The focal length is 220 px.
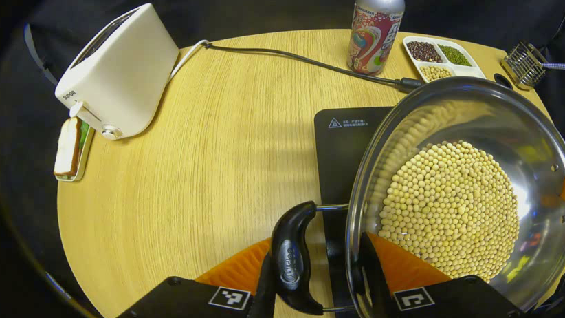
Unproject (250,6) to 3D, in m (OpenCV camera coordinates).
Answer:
(-0.076, -0.300, 0.301)

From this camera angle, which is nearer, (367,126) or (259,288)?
(259,288)

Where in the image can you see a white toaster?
[120, 71]

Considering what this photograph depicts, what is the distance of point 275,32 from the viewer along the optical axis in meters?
0.337

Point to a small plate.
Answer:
(71, 146)

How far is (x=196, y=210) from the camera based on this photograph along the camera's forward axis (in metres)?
0.229

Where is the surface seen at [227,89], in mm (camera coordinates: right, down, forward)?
(-81, -108, 291)

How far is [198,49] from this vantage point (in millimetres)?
348

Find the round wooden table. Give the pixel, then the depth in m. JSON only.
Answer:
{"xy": [220, 171], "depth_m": 0.243}

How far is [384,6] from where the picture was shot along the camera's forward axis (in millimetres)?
156

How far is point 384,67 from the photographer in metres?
0.271

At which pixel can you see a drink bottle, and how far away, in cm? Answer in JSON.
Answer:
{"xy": [377, 23], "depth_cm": 17.9}

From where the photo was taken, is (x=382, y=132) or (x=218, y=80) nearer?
(x=382, y=132)

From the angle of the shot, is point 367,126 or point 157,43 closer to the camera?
point 367,126

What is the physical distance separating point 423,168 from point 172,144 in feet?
0.953

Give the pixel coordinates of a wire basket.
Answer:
(526,63)

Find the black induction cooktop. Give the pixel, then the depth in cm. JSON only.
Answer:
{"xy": [348, 136], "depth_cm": 19.5}

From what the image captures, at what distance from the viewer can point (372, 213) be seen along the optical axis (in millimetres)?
155

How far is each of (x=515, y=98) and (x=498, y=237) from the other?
5.90 inches

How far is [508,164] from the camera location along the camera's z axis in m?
0.138

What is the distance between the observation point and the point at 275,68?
297 mm

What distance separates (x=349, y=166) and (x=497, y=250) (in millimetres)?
181

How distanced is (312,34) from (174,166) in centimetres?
31.9
